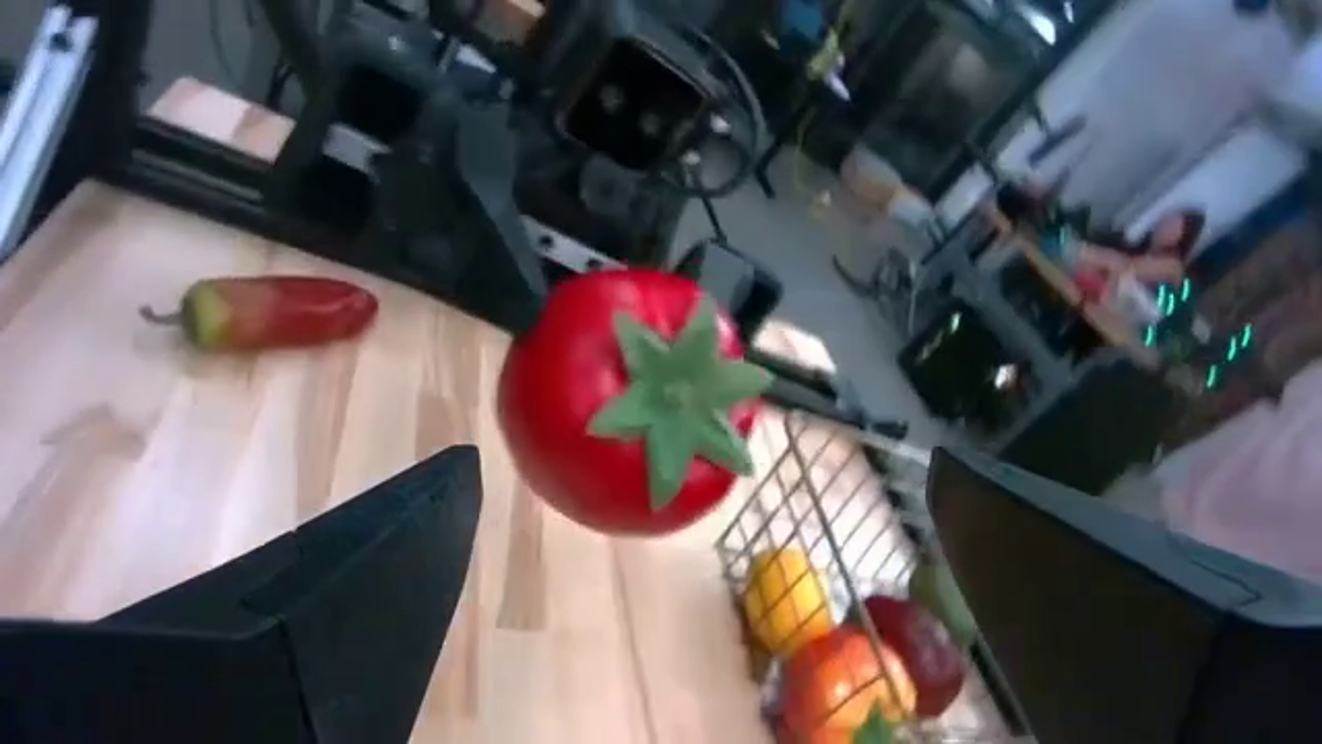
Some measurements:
Operator: how far apart the red pepper at pixel x=244, y=313 and the green fruit at pixel x=934, y=590
A: 549 mm B: 222 mm C: 863 mm D: 349 mm
Robot: A
Operator: will need to grip the red pepper at pixel x=244, y=313, how wide is it
A: 82 mm B: 43 mm C: 22 mm D: 158 mm
Robot: B
Operator: Which of the red pepper at pixel x=244, y=313 and the red tomato at pixel x=567, y=373 is at the front, depth-wise?
A: the red pepper B: the red tomato
Robot: B
Operator: Find the distance between the green fruit at pixel x=934, y=590 and the camera.
A: 563 mm B: 1080 mm
Robot: A
